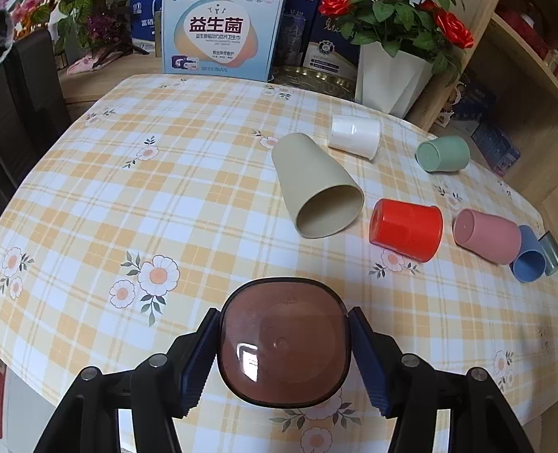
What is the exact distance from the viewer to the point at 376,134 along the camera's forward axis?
0.309 meters

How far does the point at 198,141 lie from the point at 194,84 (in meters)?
0.208

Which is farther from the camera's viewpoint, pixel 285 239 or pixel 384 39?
pixel 384 39

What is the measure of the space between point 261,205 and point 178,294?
0.125m

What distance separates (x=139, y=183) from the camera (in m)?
0.260

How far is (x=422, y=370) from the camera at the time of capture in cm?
6.4

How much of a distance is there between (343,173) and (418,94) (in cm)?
39.0

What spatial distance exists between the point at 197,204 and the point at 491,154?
859mm

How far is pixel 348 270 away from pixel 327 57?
0.645 meters

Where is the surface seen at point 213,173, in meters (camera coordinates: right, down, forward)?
(-0.077, -0.063, 0.285)

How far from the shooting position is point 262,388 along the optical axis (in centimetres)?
8.6

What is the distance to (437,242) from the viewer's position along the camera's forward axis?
0.714ft

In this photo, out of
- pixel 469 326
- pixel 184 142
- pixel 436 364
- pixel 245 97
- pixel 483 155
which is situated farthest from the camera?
pixel 483 155

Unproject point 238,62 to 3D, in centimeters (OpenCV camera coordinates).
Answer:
(-9.4, -38.2, 49.2)

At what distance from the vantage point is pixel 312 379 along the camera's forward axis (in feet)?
0.286

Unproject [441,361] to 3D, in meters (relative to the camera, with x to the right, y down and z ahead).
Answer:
(0.171, 0.138, 0.196)

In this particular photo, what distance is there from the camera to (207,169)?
11.30 inches

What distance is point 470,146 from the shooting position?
617mm

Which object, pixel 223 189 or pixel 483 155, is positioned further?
pixel 483 155

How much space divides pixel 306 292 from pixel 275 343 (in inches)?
1.09

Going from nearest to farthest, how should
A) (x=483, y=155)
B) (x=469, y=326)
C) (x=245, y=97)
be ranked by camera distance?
(x=469, y=326)
(x=245, y=97)
(x=483, y=155)

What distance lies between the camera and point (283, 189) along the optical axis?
24.2 centimetres

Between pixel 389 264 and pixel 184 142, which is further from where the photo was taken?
pixel 184 142
